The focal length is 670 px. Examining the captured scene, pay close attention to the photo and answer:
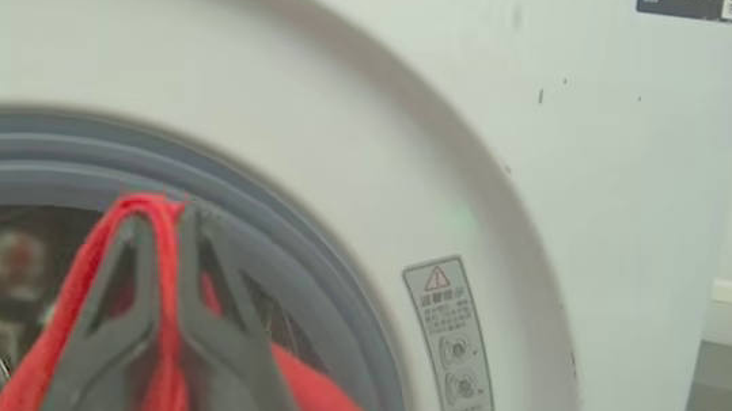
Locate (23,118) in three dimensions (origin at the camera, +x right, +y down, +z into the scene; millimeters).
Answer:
(-117, -30, 211)

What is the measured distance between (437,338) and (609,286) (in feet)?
0.244

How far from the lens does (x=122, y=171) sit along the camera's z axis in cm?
22.8

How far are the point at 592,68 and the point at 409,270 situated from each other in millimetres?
106

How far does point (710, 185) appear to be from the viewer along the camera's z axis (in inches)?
13.20

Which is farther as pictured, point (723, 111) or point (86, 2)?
point (723, 111)

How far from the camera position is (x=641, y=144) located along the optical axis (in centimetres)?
31.2

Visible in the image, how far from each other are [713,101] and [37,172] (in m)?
0.279

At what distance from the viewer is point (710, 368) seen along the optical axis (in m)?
1.764

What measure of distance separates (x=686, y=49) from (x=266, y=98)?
0.580 feet

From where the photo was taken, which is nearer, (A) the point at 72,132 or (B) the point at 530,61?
(A) the point at 72,132

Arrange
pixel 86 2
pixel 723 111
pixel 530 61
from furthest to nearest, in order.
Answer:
pixel 723 111 > pixel 530 61 > pixel 86 2

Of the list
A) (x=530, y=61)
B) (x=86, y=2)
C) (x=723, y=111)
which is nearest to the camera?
(x=86, y=2)

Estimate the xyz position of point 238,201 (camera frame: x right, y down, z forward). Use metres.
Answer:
(-0.048, -0.001, 0.250)

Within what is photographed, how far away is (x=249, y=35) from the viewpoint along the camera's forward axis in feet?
0.779

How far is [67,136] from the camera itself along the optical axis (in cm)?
21.7

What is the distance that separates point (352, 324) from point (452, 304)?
0.048m

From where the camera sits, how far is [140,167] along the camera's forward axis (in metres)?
0.229

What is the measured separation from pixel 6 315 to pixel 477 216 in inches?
19.04

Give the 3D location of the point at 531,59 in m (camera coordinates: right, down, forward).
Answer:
(0.060, -0.056, 0.278)

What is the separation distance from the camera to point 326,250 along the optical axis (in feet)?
0.898

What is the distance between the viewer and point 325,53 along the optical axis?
25.1cm
